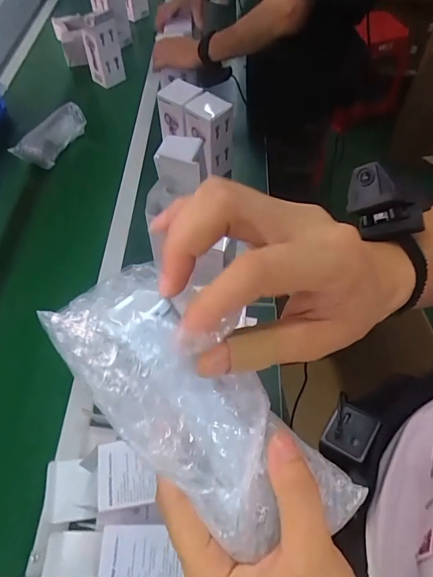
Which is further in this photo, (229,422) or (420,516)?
(420,516)

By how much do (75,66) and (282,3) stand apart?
2.302ft

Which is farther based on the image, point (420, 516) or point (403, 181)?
point (403, 181)

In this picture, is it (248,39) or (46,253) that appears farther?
(46,253)

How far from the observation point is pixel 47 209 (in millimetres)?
1056

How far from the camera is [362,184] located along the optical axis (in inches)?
9.88

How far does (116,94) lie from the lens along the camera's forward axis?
1.082 m

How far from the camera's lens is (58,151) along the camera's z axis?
0.946 metres

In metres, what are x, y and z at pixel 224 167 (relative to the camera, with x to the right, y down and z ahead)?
(0.017, -0.272, 0.905)

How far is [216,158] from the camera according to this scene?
2.829ft

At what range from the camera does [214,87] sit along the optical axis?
0.885 meters

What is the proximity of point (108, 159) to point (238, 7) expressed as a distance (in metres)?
0.553

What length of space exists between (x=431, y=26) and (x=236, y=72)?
1.275 metres

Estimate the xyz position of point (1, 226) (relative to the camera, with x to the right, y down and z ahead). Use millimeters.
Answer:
(-532, -153, 986)

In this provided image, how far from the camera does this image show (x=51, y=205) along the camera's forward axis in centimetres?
105.6

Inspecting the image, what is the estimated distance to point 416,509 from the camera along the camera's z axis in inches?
10.56

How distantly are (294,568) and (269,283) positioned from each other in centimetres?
13.3

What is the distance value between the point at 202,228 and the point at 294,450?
0.120m

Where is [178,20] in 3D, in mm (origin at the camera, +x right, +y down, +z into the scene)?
(-90, -628, 940)

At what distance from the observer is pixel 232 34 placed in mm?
739

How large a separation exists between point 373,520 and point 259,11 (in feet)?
2.427

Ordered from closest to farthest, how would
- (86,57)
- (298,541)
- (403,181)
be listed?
(298,541) → (86,57) → (403,181)

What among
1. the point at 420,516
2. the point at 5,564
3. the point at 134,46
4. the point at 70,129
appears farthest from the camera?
the point at 134,46
